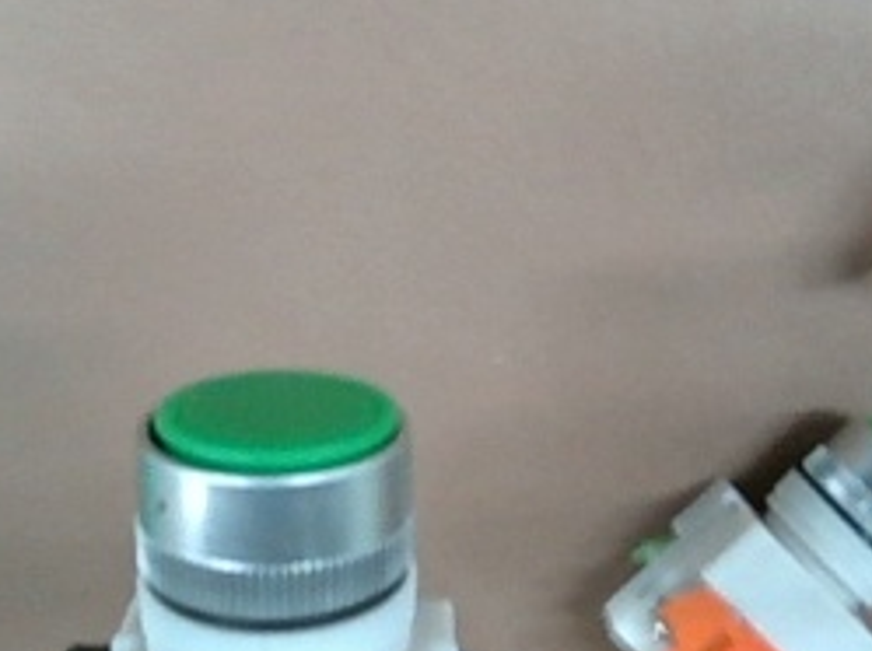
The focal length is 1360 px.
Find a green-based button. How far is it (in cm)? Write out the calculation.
Pixel: (246, 421)
Endpoints: (152, 423), (400, 423)
Size in pixels = 400 − 152 = 248 px
Real size ≈ 2.4 cm
Depth = focal length × real size ÷ size in pixels = 1360 × 2.4 ÷ 248 = 13.2 cm
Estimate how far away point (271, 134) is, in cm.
25.8
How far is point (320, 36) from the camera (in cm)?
25.5
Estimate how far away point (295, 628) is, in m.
0.122
